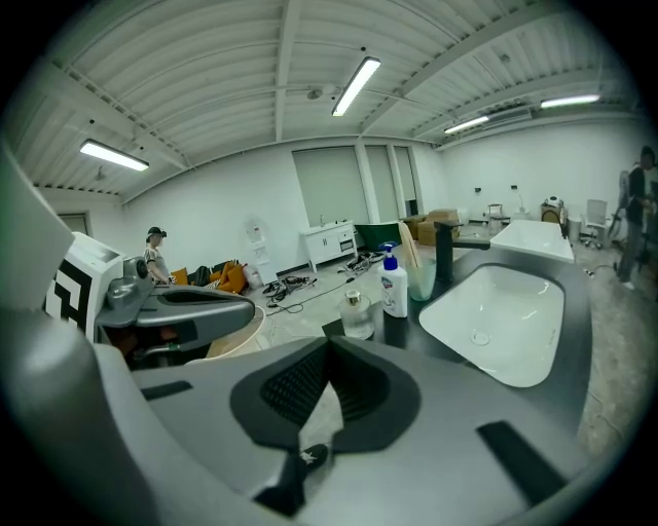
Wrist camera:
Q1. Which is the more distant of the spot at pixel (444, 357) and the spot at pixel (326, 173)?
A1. Depth comparison of the spot at pixel (444, 357) and the spot at pixel (326, 173): the farther is the spot at pixel (326, 173).

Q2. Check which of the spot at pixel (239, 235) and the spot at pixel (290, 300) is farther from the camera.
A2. From the camera's viewpoint, the farther of the spot at pixel (239, 235) and the spot at pixel (290, 300) is the spot at pixel (239, 235).

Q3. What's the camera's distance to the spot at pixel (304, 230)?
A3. Relative to the camera, the spot at pixel (304, 230) sits at a depth of 300 cm.

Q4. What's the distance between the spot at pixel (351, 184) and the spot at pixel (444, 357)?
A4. The distance from the spot at pixel (351, 184) to the spot at pixel (444, 357) is 362 cm.

